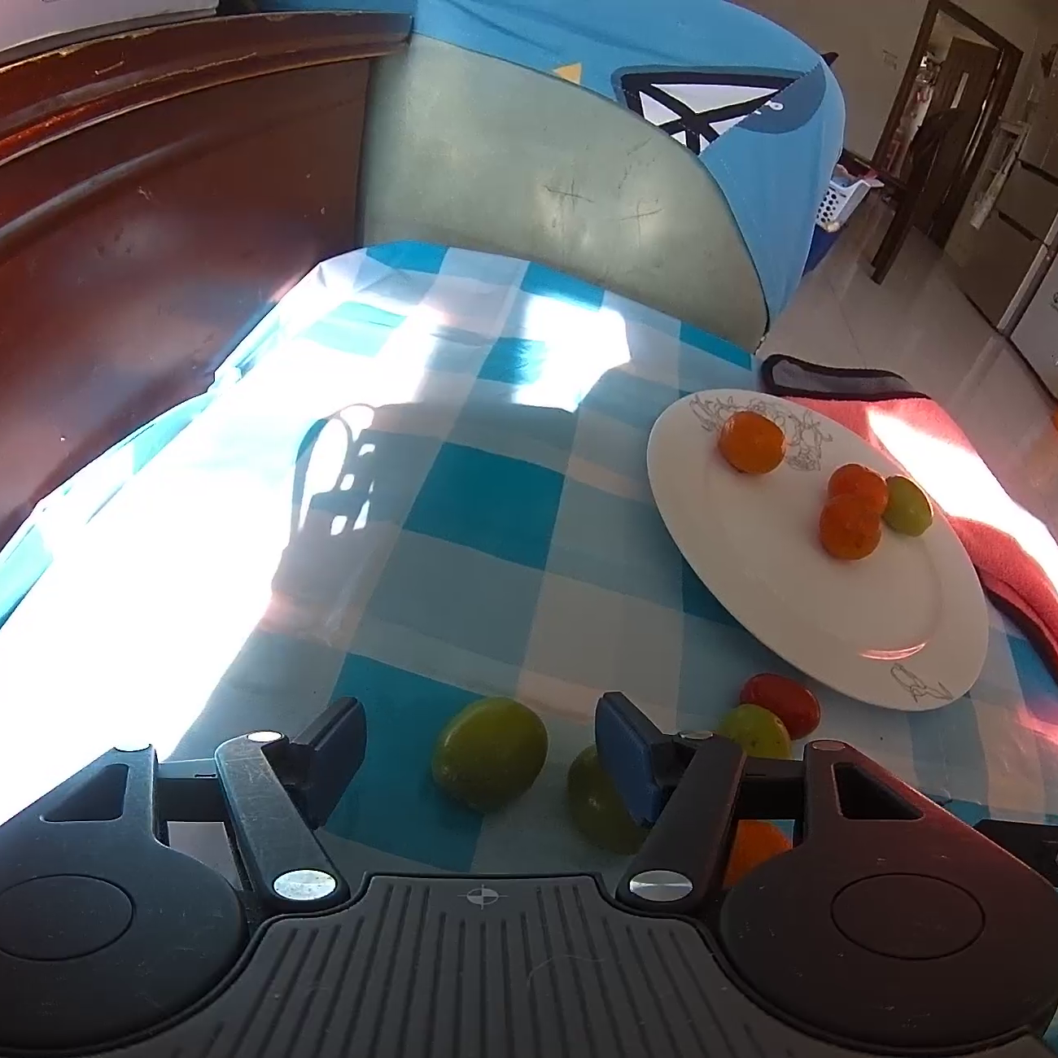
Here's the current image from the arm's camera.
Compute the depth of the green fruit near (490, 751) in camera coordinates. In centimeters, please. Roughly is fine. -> 16 centimeters.
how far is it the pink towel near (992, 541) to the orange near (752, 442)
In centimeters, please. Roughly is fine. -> 18 centimeters.
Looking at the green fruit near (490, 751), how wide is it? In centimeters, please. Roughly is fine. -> 3 centimeters.
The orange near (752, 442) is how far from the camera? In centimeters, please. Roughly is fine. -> 27 centimeters.
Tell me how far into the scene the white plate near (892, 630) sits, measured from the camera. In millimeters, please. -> 232 millimeters.
